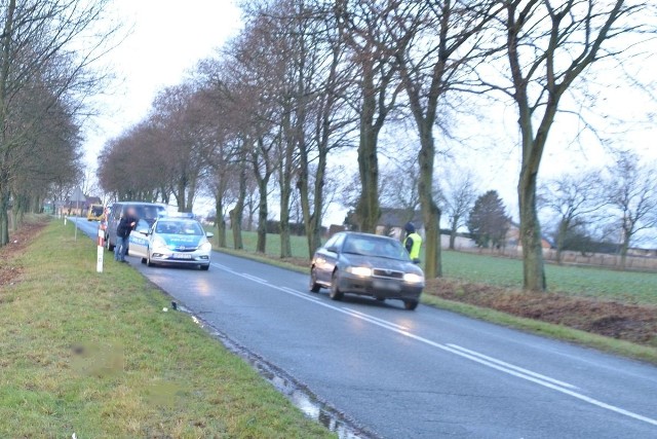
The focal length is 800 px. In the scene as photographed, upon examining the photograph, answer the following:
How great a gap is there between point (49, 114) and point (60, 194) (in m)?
50.0

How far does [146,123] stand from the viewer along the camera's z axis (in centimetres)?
6256

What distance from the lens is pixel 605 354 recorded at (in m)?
13.1

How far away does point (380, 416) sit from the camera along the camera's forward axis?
7223mm

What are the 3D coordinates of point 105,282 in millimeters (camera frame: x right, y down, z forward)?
(-4608, 1292, 16609)

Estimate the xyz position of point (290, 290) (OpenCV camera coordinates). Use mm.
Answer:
(-956, 1759, 19984)

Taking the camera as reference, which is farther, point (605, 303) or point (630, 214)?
point (630, 214)

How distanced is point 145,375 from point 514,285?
21.7 m

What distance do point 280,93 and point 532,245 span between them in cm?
981

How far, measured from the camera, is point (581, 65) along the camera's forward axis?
18.8 metres

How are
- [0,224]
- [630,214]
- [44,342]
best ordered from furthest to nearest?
[630,214], [0,224], [44,342]

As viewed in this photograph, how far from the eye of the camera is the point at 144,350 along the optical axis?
9055 mm

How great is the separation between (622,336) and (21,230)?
182 ft

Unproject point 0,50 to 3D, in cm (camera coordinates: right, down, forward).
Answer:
(-974, -500, 2389)

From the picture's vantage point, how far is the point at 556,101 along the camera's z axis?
19.7 m

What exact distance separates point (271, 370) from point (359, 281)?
8.24 metres

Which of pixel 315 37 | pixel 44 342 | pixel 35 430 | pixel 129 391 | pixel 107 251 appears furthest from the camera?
pixel 107 251

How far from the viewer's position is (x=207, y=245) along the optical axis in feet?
81.8

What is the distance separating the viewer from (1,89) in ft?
79.9

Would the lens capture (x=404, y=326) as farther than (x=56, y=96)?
No

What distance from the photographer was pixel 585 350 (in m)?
13.4

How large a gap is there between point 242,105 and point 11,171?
11011 mm

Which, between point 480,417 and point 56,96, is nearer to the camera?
point 480,417
